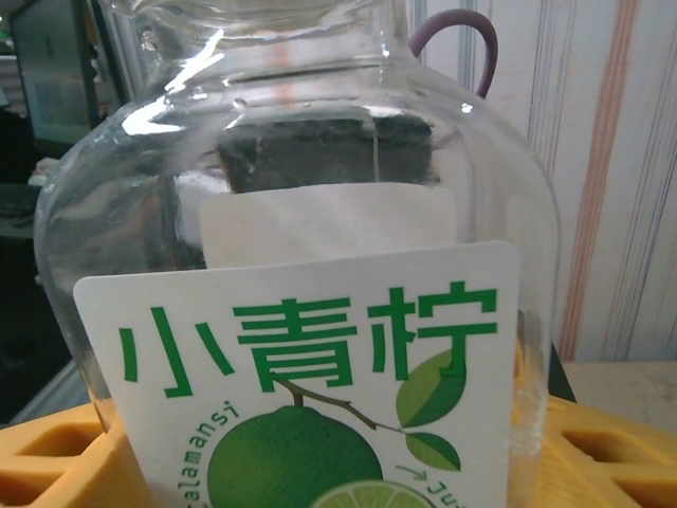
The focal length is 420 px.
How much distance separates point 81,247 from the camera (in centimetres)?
6.2

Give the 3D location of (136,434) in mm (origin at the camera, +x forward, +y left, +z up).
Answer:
(63, 30, -28)

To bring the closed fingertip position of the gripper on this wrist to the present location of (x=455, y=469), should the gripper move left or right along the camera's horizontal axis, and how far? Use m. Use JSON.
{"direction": "right", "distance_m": 0.017}

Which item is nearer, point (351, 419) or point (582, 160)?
point (351, 419)

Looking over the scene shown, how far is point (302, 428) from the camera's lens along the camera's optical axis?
0.06 m

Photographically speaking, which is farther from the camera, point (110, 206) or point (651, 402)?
point (651, 402)

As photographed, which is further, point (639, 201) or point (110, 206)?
point (639, 201)

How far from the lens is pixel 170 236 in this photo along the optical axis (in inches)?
2.37

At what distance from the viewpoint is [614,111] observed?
0.66 m

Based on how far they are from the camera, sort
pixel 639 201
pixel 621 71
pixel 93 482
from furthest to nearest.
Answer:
pixel 639 201 > pixel 621 71 > pixel 93 482

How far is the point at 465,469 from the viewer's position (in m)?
0.06

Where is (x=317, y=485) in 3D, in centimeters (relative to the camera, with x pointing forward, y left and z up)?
(6.5, 0.3, -3.6)

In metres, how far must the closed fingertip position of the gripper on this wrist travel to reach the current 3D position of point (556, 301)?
0.83

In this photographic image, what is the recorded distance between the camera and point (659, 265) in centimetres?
75.9

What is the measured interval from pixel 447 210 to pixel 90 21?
76.7cm

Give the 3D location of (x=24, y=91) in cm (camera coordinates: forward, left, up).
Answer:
(71.0, 53.5, 27.5)

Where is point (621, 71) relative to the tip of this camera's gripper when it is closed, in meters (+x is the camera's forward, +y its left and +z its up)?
(0.542, -0.439, 0.311)

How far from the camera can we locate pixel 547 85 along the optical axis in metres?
0.65

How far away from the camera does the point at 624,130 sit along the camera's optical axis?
67.0 cm

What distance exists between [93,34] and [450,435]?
2.557 feet

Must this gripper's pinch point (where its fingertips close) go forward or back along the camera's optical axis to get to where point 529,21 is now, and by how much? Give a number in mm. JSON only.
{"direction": "forward", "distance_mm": 525}

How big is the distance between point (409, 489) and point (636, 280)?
901 millimetres

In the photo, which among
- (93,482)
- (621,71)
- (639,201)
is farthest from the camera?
(639,201)

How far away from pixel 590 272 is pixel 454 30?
50.2 centimetres

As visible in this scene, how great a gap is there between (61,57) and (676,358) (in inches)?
46.59

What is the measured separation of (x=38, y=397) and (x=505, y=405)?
101.6 cm

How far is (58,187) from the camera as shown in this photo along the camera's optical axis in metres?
0.06
